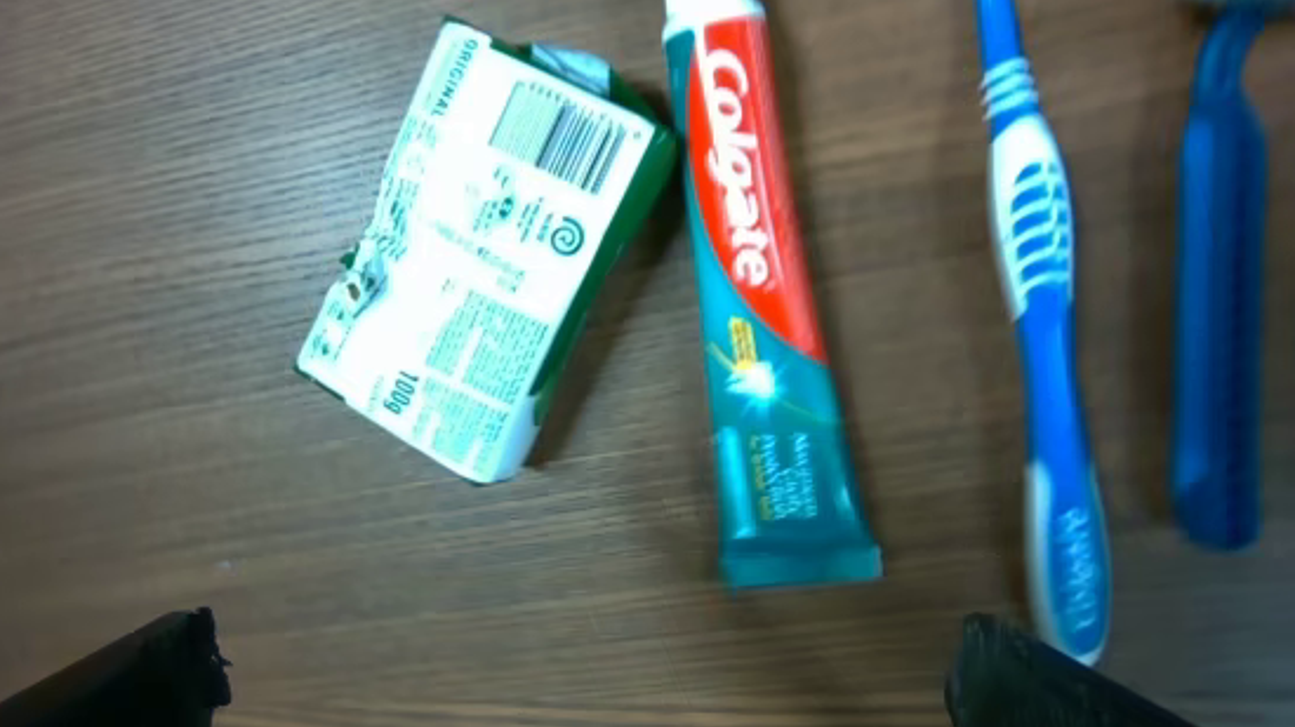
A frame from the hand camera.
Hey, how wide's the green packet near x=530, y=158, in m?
approximately 0.052 m
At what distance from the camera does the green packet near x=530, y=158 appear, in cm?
approximately 15.6 cm
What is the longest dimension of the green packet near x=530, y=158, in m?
approximately 0.092 m
